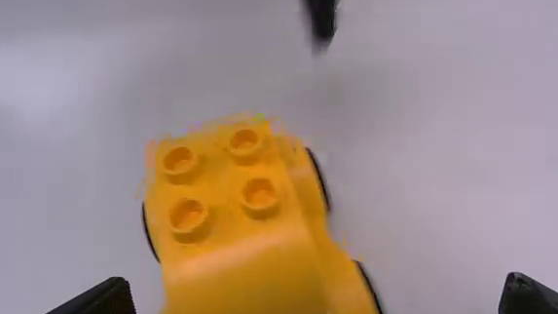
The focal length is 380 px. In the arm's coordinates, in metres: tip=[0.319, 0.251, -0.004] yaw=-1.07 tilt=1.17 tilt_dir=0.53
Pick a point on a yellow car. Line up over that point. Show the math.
Yellow car: at (258, 251)
Spot straight below the gripper: (315, 296)
Offset right in the image: about -0.011 m
Offset up in the image: about 0.003 m
Image right, in the arm's axes = (cos(yaw), sin(yaw)) = (cos(-1.07), sin(-1.07)) = (0.480, -0.877)
Image up, in the arm's axes = (-sin(yaw), cos(yaw)) = (0.877, 0.480)
Move = offset right * image right + offset up * image up = -0.011 * (0.480, -0.877) + 0.003 * (0.877, 0.480) = (-0.003, 0.011) m
New position = tip + move = (0.319, 0.251) + (-0.003, 0.011) = (0.316, 0.262) m
Distance to move = sqrt((-0.003)^2 + 0.011^2) = 0.011 m
Already lined up (within 0.02 m)? 0.011 < 0.02, so yes
